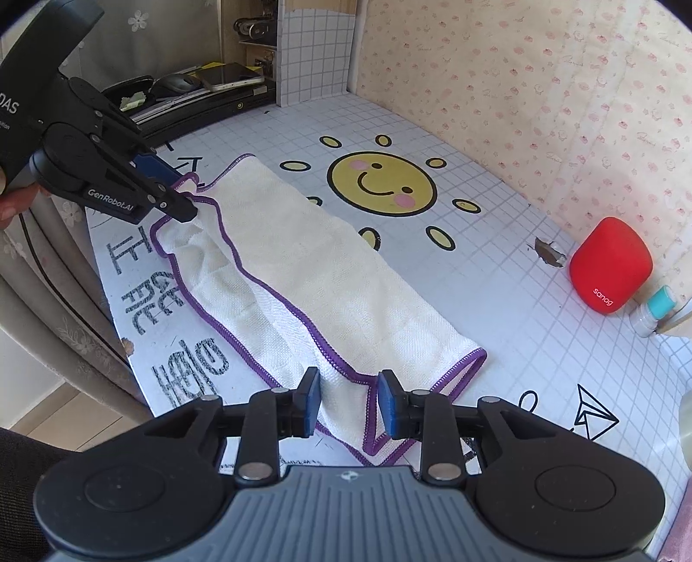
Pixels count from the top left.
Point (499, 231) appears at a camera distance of thirty-one centimetres.
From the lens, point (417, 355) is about nineteen centimetres away.
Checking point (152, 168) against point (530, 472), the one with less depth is point (530, 472).
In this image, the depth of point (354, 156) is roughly thirty-five centimetres.
